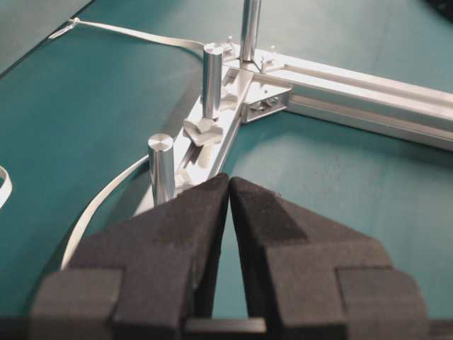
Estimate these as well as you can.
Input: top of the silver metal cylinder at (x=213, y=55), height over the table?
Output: 83 mm
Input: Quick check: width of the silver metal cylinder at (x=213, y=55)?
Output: 11 mm
